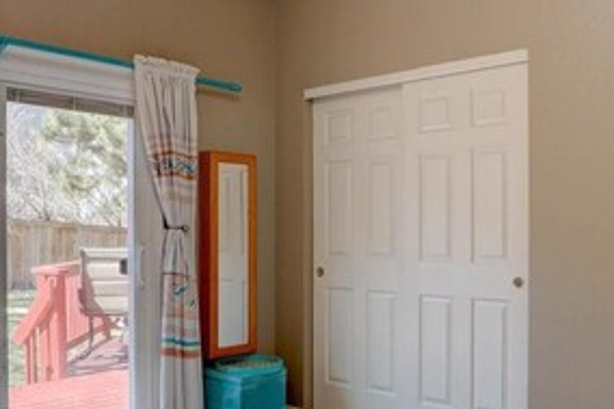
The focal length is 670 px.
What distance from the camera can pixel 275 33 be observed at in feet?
15.3

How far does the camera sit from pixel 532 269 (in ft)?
11.1

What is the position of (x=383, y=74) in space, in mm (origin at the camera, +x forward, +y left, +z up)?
(4028, -459, 766)

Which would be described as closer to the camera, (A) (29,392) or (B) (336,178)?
(A) (29,392)

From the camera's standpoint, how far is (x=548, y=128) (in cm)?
335

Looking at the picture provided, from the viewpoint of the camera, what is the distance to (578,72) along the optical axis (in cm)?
326

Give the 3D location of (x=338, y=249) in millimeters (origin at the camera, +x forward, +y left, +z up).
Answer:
(4310, -204, -300)

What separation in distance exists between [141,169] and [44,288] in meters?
0.85

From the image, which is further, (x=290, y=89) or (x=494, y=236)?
(x=290, y=89)

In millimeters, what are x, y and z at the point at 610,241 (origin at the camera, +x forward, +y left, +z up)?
(3142, -1433, -178)

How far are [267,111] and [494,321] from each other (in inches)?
81.0

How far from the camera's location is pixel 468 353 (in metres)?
3.68

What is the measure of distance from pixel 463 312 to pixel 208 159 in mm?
1750

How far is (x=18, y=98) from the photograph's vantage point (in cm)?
340

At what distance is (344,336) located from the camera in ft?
14.0

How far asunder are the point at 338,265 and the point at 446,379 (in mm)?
1006

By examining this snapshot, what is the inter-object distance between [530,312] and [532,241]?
364 millimetres

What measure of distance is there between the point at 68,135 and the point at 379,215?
1840mm

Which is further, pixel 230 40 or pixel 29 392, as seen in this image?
pixel 230 40

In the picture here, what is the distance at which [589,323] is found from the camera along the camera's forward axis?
3.19m

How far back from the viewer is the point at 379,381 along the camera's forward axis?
13.3ft
